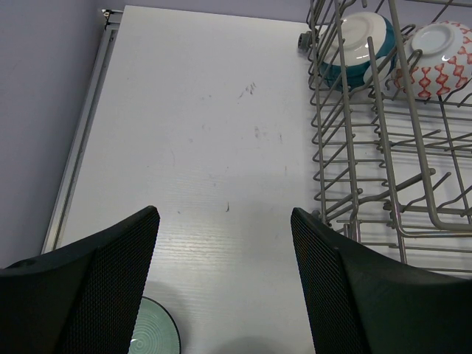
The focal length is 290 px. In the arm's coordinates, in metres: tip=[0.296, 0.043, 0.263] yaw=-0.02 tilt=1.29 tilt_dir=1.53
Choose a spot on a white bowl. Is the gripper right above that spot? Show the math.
White bowl: pixel (443, 70)
Where the gripper would land: (215, 268)
Error right in the picture ≈ 0.305 m
Error up in the picture ≈ 0.259 m
Picture right, in the arm's axes = (cos(yaw), sin(yaw)) = (cos(-0.02), sin(-0.02)) = (1.000, -0.020)
Picture up, in the arm's axes = (-sin(yaw), cos(yaw)) = (0.020, 1.000)
Move = error right * picture right + error up * picture up = 0.305 * (1.000, -0.020) + 0.259 * (0.020, 1.000) = (0.310, 0.253) m
New position = tip + move = (0.296, 0.043) + (0.310, 0.253) = (0.606, 0.296) m
Distance to move = sqrt(0.310^2 + 0.253^2) = 0.400 m
Lined up (within 0.02 m)? 0.400 >= 0.02, so no
